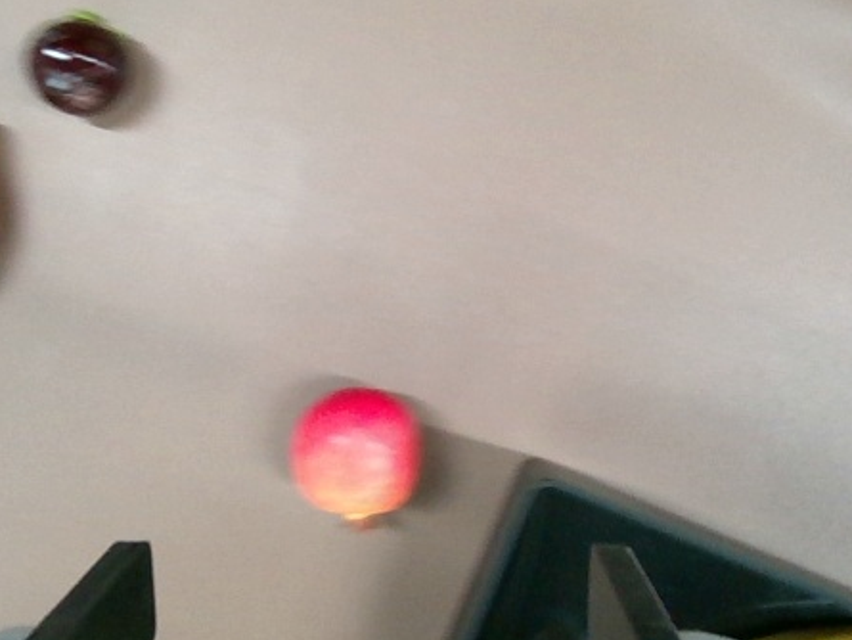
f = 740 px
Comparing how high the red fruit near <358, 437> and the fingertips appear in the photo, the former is higher.
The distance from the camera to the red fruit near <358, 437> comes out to 42.5 centimeters.
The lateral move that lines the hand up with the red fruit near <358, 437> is 2.4 centimeters to the left.
